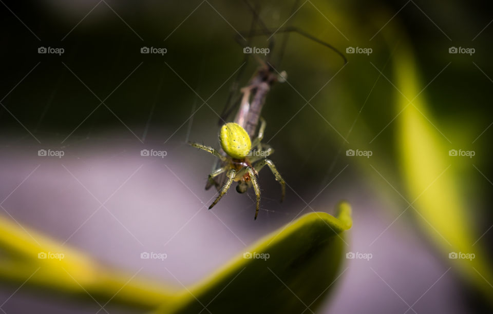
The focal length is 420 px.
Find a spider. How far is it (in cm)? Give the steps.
Location: (242, 160)
Opposite edges: (222, 125), (256, 218)
Span in the image = √((256 - 222)² + (218 - 125)²) = 99 px
Real span ≈ 1.3 cm
Depth = focal length · real span / span in the image = 420 · 1.3 / 99 = 5.5 cm
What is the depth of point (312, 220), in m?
0.033
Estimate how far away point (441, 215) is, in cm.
4.9
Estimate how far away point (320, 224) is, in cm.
3.4
